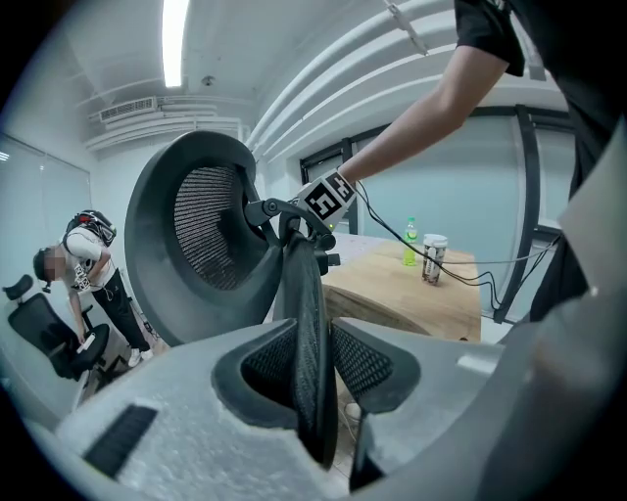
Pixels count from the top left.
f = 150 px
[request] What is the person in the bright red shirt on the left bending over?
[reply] The person on the left is wearing a white shirt, not a red one, and is bending over a black office chair.
[request] Based on this photo, what's the distance between the desk at column 410, row 294 and the green bottle at column 412, row 240?
[reply] 29 centimeters
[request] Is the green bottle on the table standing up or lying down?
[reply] Standing upright
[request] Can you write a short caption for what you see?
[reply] Two people handle black office chairs in a bright room with a wooden table, seen through a fisheye lens.
